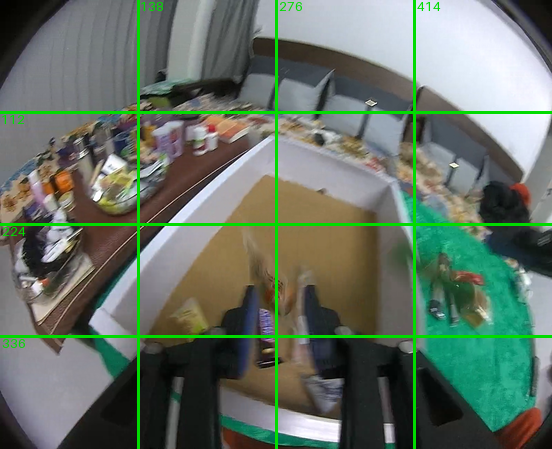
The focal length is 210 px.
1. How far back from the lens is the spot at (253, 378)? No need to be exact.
Looks like 21 cm.
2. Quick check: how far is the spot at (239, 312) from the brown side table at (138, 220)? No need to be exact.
Estimated: 48 cm.
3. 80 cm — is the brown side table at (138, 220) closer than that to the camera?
Yes
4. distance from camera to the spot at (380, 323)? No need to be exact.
Approximately 28 cm.
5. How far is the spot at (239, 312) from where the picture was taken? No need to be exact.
Somewhere near 10 cm.
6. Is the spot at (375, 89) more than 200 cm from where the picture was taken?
No
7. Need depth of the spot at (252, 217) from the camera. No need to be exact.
40 cm or so.
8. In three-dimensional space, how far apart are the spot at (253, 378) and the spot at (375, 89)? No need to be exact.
They're about 156 cm apart.
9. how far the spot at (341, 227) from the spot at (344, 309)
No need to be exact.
Straight line: 19 cm.
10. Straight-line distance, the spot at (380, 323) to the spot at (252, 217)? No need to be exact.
Close to 29 cm.
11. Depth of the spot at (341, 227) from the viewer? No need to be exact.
Close to 44 cm.
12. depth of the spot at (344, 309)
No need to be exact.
I'd estimate 30 cm.
